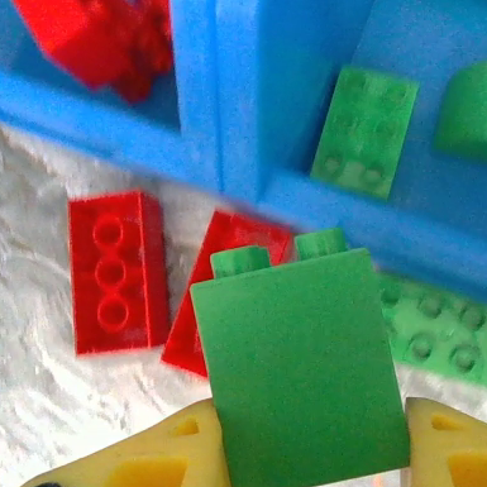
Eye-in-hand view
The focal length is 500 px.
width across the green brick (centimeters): 3.1
